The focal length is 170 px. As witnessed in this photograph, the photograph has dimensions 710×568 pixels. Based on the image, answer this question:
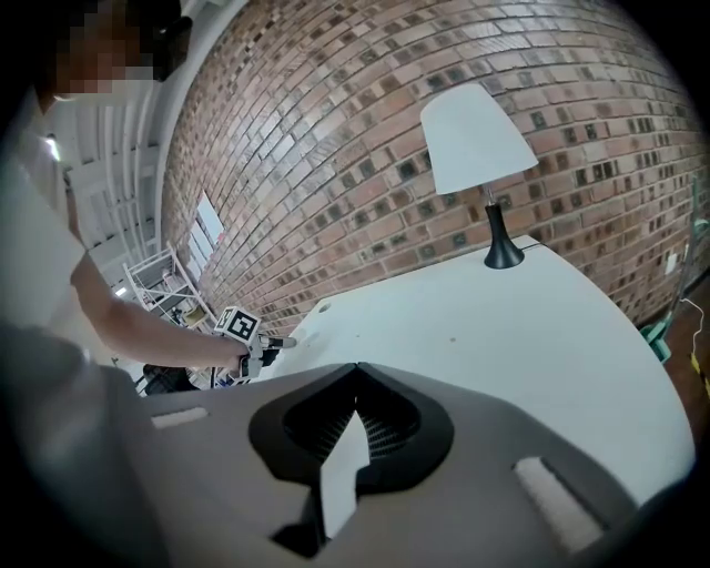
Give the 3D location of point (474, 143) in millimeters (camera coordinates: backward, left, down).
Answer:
(-189, -189, -224)

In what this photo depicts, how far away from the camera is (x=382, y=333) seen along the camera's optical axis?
349mm

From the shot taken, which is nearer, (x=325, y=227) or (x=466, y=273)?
(x=466, y=273)

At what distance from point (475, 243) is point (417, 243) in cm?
17.4

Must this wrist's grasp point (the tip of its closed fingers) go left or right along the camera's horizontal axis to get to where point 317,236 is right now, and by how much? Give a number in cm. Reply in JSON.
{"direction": "left", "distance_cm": 14.0}

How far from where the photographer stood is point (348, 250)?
59.4 centimetres

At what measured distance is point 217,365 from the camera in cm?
26.5

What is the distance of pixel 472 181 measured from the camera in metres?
0.216

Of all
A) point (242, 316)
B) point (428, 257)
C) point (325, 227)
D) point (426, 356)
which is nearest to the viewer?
point (426, 356)

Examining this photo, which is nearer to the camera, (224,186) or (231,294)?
(224,186)

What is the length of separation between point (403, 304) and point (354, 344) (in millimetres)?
153

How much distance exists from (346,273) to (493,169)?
0.544 metres

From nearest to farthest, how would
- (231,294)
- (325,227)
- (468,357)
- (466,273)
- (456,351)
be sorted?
(468,357) < (456,351) < (466,273) < (325,227) < (231,294)

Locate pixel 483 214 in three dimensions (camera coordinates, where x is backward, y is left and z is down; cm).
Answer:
(-37.9, -35.0, -18.9)

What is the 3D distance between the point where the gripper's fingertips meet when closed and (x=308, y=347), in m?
0.383

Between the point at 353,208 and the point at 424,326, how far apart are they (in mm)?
411

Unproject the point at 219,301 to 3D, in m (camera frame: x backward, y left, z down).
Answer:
(-1.368, 1.348, 0.182)

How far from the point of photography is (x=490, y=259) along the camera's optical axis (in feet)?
1.082

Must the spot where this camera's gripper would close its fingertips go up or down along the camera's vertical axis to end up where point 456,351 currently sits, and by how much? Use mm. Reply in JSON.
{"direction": "down", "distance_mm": 49}

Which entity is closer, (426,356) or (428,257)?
(426,356)

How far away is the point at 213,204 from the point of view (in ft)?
2.453

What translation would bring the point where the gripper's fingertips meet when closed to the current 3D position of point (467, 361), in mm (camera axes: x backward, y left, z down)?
(-88, -161, 56)

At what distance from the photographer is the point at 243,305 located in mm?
1160

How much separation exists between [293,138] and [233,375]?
72.4 cm

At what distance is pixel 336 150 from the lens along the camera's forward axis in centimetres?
43.2

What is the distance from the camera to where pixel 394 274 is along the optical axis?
576mm

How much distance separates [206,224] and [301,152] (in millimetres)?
895
